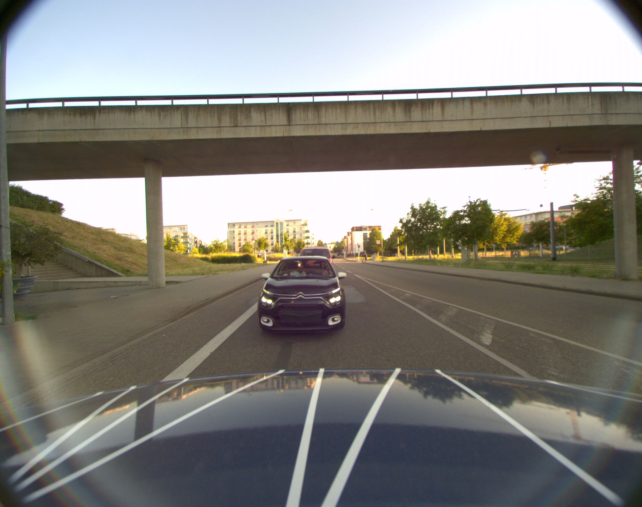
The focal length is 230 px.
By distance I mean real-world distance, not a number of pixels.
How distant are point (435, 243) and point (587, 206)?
14.2m

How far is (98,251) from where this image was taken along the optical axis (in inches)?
668

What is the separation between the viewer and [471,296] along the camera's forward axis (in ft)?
27.0

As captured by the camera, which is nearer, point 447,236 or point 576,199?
point 447,236

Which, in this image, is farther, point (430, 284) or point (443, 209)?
point (443, 209)

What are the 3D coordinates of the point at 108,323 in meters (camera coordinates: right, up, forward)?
(-5.09, -1.61, 5.37)

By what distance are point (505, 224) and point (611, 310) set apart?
46.1 metres

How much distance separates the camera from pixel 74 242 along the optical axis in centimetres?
1654

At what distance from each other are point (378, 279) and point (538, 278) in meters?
8.10

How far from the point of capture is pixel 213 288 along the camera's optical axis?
33.5 feet

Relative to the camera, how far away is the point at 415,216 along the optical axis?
2816 centimetres

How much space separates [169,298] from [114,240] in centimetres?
1990

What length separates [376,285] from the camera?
36.2ft

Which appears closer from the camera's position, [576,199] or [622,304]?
[622,304]

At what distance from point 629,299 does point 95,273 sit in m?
25.0

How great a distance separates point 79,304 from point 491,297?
14.1 metres

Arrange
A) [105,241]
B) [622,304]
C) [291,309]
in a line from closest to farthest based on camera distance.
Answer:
1. [291,309]
2. [622,304]
3. [105,241]

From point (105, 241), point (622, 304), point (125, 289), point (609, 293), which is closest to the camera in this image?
point (622, 304)

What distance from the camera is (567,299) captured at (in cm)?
752

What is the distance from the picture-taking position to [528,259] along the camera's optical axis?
26.9 m

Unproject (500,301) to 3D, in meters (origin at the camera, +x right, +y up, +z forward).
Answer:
(5.82, -1.47, 7.36)

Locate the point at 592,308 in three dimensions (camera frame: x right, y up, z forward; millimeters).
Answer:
(7559, -1470, 6304)

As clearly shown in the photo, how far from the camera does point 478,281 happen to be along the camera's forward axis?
12.2 m
